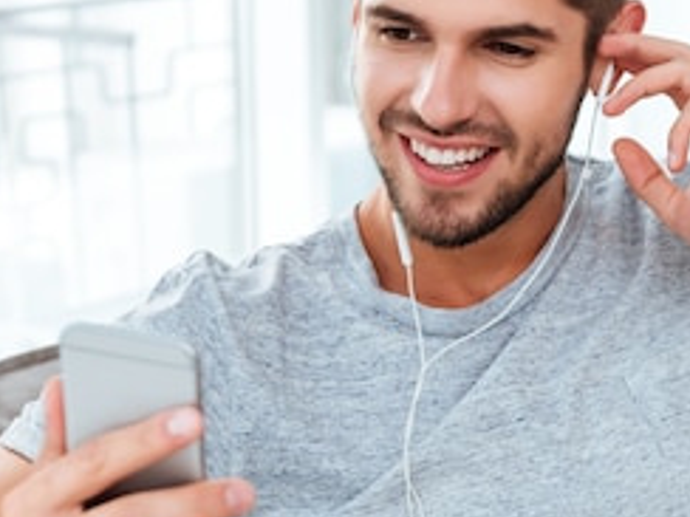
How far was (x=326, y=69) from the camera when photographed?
3226 mm

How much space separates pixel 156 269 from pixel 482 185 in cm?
155

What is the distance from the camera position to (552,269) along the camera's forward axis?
1.70 metres

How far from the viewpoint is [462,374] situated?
1636mm

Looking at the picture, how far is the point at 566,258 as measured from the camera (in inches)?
67.5

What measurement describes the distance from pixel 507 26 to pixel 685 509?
0.40 meters

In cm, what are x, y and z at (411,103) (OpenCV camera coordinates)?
(5, -12, 166)

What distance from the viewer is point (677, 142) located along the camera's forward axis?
5.47ft

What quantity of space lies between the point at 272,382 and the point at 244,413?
0.11ft

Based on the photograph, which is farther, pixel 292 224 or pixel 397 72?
pixel 292 224

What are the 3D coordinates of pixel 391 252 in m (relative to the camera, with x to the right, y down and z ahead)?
(0.04, 0.00, 1.72)

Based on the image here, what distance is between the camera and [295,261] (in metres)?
1.71

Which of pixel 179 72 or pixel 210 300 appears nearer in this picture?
pixel 210 300

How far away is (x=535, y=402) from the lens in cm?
161

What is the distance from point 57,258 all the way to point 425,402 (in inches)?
55.7

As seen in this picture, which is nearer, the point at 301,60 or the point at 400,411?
the point at 400,411

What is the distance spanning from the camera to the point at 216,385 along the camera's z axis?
1599 millimetres

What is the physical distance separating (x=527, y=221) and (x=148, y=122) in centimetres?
140

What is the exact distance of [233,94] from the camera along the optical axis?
10.4ft

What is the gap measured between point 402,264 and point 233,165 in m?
1.51

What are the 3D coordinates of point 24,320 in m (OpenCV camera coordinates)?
(-0.43, 0.08, 2.91)
